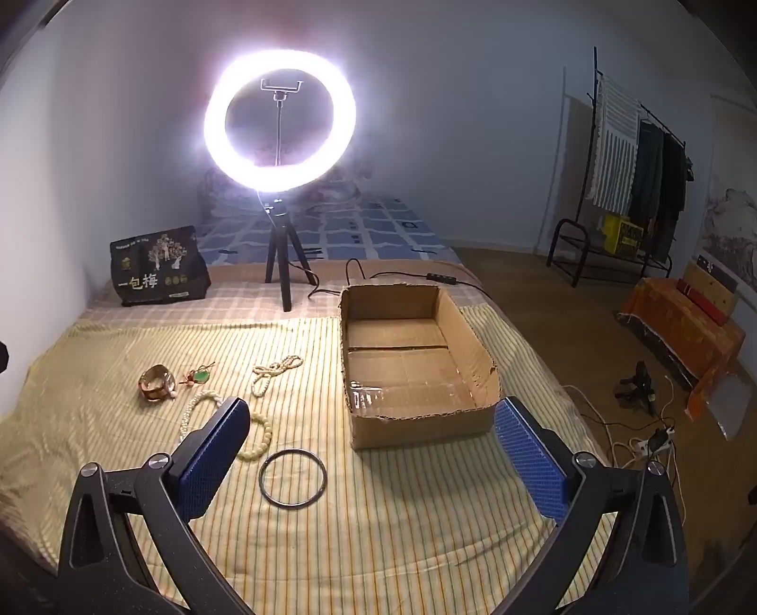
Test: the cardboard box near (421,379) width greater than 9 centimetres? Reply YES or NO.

YES

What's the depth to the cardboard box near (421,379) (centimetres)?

37.8 centimetres

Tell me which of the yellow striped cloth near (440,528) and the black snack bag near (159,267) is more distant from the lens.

the black snack bag

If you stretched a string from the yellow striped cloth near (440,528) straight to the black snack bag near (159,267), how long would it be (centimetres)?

64.6 centimetres

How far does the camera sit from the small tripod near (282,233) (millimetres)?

499 millimetres

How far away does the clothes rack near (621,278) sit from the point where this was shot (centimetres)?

172.8 centimetres

